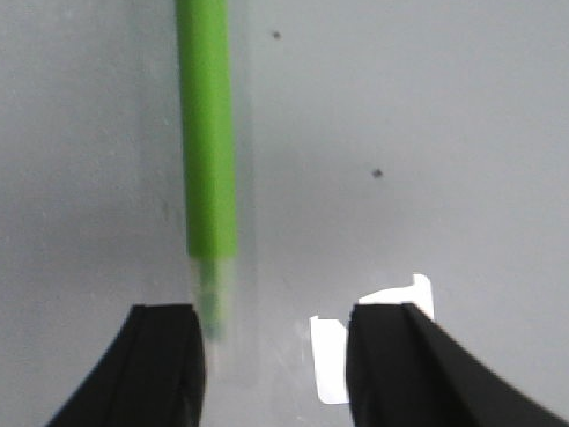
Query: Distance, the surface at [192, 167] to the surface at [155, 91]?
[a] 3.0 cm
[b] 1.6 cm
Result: a
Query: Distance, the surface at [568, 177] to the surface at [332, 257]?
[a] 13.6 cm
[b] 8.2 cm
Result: b
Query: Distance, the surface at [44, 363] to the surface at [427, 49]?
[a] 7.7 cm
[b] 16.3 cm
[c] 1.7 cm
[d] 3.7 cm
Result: b
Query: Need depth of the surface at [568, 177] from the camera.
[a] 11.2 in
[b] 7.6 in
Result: b
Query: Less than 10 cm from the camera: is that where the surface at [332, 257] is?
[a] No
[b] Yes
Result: a
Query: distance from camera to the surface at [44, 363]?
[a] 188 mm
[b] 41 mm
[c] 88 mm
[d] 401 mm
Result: a
